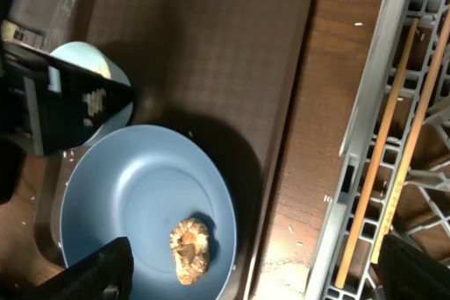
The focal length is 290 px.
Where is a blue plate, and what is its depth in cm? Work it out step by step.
Position in the image: (146, 181)
Endpoints: (60, 220), (234, 220)
Size in pixels = 234 − 60 = 174 px
True size ≈ 18.5 cm
Depth = focal length × true size ÷ size in pixels = 290 × 18.5 ÷ 174 = 30.8 cm
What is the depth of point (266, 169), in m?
0.289
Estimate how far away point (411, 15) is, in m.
0.242
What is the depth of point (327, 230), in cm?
17.7
